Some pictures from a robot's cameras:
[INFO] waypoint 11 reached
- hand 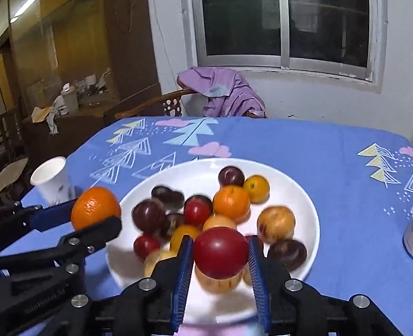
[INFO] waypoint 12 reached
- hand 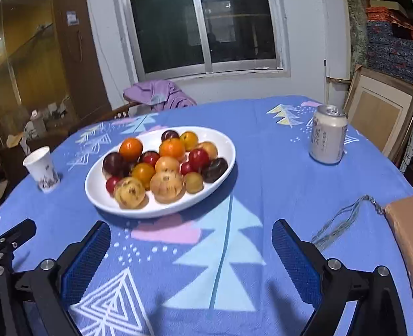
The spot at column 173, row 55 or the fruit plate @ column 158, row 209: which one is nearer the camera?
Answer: The fruit plate @ column 158, row 209
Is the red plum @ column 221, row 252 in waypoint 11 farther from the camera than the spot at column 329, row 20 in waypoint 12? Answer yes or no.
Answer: No
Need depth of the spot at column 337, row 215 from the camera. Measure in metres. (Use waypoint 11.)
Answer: About 0.280 m
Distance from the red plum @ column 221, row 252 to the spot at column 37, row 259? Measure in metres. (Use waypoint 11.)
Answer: About 0.107 m
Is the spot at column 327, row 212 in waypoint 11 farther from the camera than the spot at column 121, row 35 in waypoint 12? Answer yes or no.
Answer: No
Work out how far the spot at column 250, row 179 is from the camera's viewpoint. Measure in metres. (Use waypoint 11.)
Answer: About 0.304 m
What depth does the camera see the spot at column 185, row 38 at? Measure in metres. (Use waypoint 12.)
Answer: About 1.285 m
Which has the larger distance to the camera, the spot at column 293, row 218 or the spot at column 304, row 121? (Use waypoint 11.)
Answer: The spot at column 304, row 121
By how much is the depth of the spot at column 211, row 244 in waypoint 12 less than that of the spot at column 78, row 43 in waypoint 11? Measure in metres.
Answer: 0.873 m
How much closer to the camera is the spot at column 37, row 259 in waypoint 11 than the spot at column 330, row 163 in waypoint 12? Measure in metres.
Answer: 0.210 m
